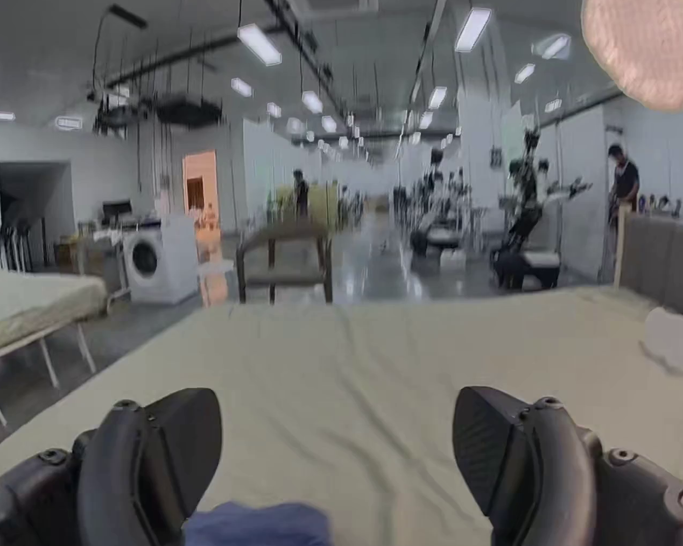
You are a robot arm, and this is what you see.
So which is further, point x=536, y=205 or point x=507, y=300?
Point x=536, y=205
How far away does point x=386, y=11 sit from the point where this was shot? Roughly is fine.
499 cm
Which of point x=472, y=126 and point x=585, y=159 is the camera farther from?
Point x=472, y=126
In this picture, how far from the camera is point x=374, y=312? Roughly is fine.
116 cm
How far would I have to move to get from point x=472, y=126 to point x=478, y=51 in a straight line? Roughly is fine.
181 cm
